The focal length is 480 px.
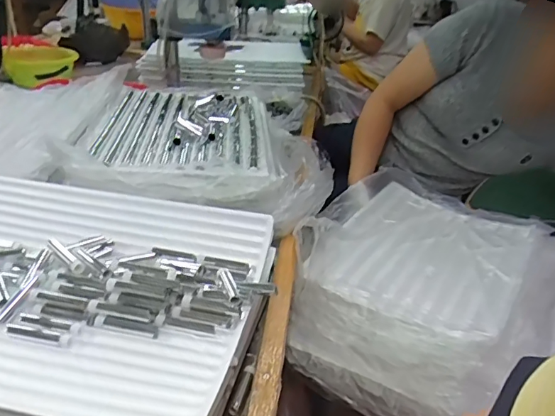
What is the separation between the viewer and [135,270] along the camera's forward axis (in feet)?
1.765

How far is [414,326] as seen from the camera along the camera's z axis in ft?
2.219

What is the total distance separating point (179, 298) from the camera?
0.513 m

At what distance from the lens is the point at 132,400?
15.66 inches

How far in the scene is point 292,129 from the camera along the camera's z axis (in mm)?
1254

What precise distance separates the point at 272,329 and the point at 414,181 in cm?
65.1

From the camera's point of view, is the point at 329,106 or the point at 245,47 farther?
the point at 329,106

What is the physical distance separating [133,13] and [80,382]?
2.039 m

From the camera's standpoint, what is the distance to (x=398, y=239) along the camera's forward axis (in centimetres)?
87.4

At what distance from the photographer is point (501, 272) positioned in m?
0.804

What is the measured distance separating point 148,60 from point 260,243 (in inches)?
41.23

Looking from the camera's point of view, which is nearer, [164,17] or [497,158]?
[497,158]

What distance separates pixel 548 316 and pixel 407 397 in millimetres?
289

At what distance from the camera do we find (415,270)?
2.625 feet

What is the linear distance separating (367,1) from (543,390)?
7.893 feet

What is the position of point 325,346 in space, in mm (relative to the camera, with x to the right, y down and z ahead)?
(72, 207, 716)

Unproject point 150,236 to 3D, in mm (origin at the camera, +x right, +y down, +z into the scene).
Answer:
(-162, 36, 609)

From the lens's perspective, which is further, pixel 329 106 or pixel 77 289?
pixel 329 106

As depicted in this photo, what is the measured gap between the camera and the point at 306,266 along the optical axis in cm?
73.4

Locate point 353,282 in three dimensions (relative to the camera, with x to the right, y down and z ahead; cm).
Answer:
(12.2, 11.8, 76.3)

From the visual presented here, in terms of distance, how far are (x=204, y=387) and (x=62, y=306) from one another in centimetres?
17.8

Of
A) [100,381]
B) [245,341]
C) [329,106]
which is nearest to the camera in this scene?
[100,381]

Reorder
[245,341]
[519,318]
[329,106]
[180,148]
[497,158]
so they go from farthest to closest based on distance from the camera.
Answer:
1. [329,106]
2. [497,158]
3. [180,148]
4. [519,318]
5. [245,341]
